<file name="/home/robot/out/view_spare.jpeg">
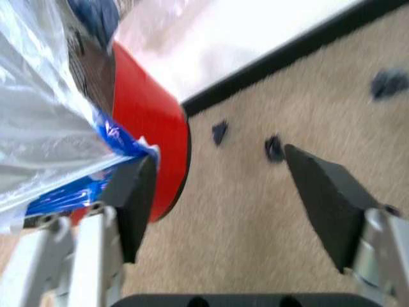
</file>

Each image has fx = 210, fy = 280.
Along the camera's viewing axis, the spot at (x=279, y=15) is 450 mm out.
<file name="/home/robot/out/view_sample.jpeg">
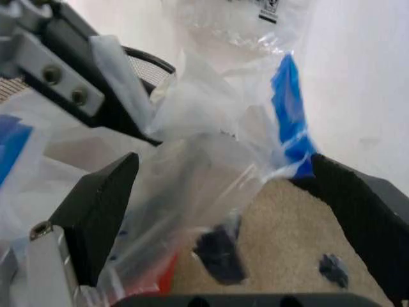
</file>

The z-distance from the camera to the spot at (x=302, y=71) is 429 mm.
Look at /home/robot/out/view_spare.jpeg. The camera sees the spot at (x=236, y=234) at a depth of 424 mm.
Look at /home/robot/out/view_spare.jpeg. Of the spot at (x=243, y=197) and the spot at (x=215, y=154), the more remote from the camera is the spot at (x=215, y=154).
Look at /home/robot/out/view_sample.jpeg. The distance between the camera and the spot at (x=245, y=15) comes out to 430 mm.
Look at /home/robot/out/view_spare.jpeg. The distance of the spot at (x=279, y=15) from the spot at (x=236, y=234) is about 365 mm.
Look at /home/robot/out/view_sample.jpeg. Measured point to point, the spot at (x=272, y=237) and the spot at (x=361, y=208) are 401 mm apart.
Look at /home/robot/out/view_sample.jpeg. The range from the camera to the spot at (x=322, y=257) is 442 mm.
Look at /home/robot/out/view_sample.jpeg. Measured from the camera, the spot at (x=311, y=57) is 410 mm away.
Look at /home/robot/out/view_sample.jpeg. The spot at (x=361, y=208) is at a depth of 85 mm.
